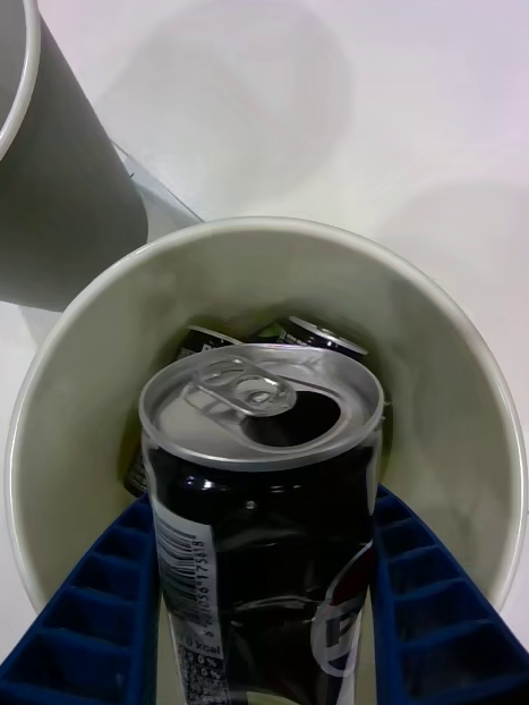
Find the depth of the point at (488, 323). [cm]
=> 38cm.
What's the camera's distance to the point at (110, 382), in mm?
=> 238mm.
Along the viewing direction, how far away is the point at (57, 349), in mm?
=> 190mm.
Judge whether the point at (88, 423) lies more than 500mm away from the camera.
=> No.
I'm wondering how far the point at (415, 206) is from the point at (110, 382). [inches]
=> 12in.
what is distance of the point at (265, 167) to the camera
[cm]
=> 42cm.
